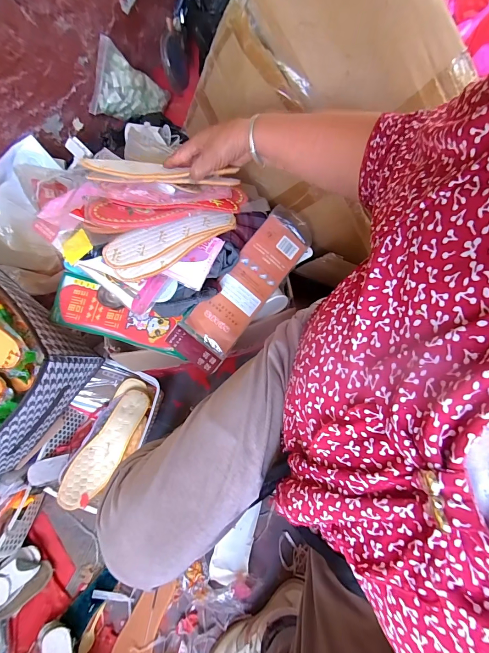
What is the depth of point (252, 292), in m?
0.585
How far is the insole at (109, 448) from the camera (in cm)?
68.8
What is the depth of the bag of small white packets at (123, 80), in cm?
108.7
